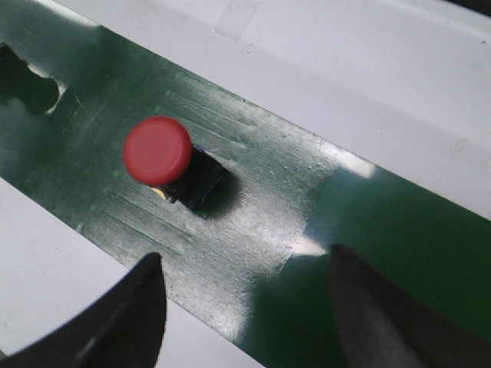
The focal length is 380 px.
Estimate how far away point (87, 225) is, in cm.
27.6
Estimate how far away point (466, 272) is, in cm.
22.6
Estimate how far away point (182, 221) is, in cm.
26.5
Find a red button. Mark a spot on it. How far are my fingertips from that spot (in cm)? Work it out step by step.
Where the fingertips would meet: pixel (252, 278), depth ≈ 11.7 cm
Red button: pixel (157, 149), depth ≈ 19.7 cm
Ahead = object depth − fingertip depth = 19.7 − 11.7 = 8.0 cm
Right of the fingertips ≈ -4.7 cm
Down from the fingertips ≈ -4.6 cm
Distance = √(ahead² + right² + down²) = √(8.0² + (-4.7)² + (-4.6)²) = 10.4 cm
